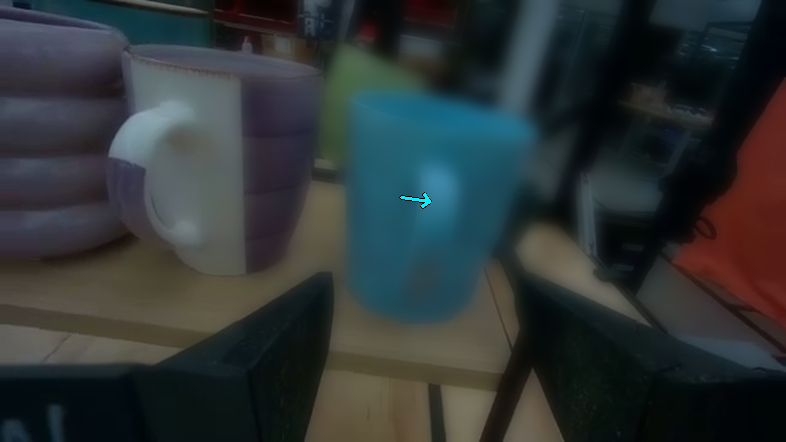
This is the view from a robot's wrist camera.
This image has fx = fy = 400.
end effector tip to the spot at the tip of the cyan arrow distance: 3.9 centimetres
